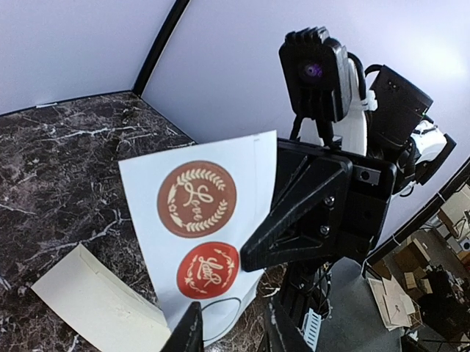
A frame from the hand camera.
Up/down (gripper camera) from the gripper axis to the round brown seal at (196, 201)	Up
the round brown seal at (196, 201) z distance from camera	9 centimeters
the round brown seal at (196, 201) side relative to gripper (left/right)	Left
